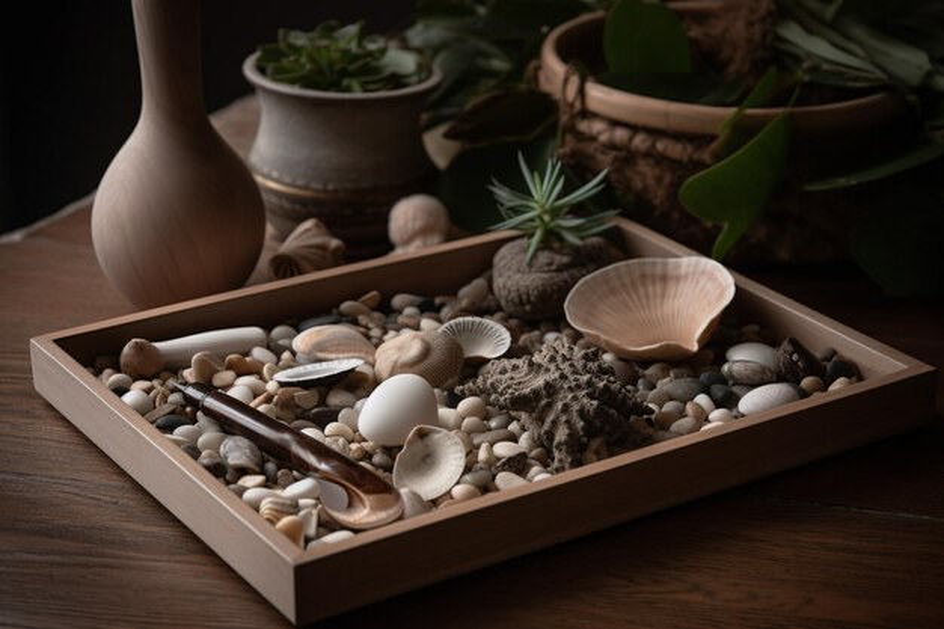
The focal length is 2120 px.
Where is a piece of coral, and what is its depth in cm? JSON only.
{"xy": [561, 398], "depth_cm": 112.7}
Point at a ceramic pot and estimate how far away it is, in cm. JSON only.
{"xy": [689, 138], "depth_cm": 137.3}
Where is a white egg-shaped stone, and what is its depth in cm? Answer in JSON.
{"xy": [397, 409], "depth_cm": 113.6}
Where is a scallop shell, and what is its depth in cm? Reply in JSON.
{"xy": [652, 306], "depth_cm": 129.4}
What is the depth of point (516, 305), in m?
1.303
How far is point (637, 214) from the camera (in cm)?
143.8
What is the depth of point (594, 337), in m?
1.255
